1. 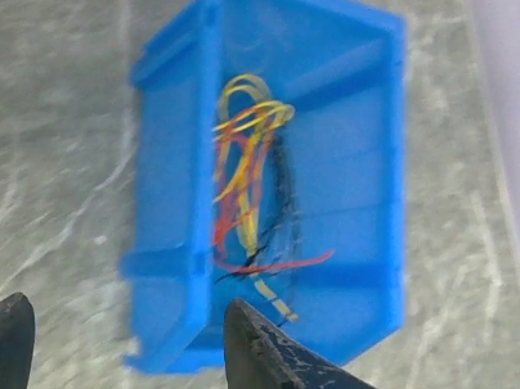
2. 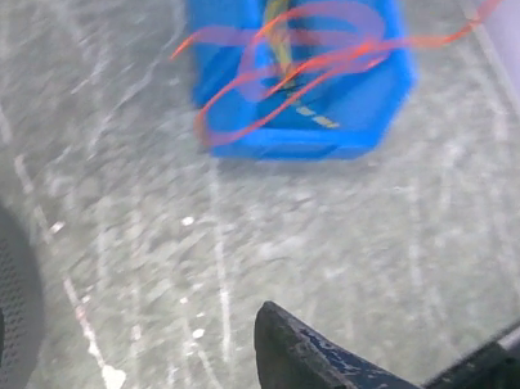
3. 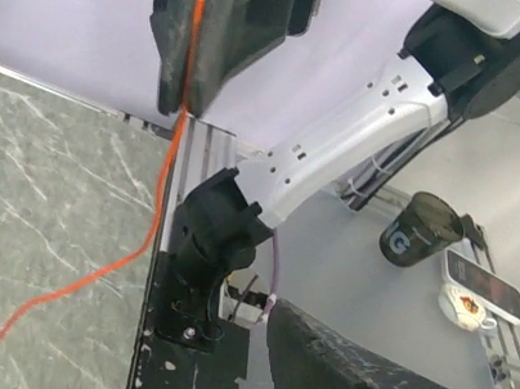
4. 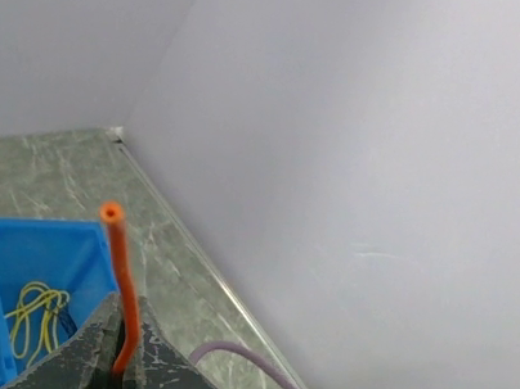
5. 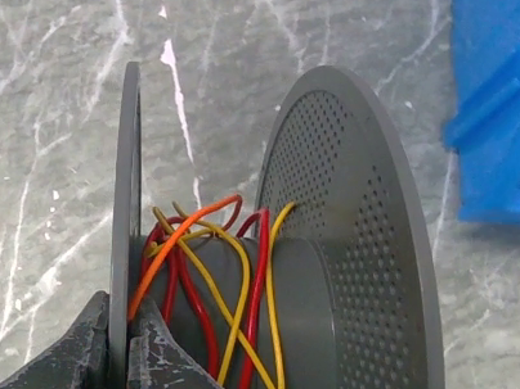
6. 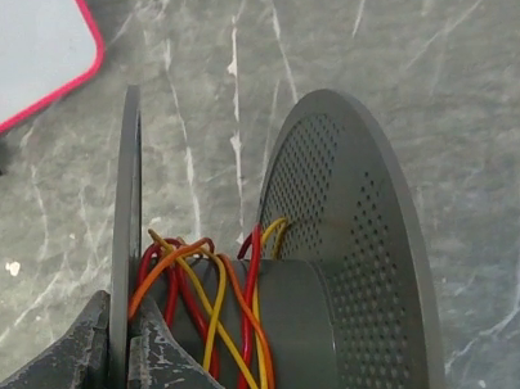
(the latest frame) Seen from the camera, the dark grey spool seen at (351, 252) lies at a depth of 15.8 centimeters.
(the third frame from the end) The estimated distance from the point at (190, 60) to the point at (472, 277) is 51.6 centimeters.
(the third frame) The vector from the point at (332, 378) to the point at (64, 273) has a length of 52.4 centimeters.
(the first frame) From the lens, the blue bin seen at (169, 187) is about 33.6 centimeters away.
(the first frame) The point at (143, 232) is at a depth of 36.9 centimeters.
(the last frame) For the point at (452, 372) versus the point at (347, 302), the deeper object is the point at (452, 372).
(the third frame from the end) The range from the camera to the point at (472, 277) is 72.5 centimeters.
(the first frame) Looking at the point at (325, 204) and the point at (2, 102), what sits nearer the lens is the point at (2, 102).
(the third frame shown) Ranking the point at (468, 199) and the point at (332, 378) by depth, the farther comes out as the point at (468, 199).
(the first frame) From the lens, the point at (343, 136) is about 42.0 centimeters away.
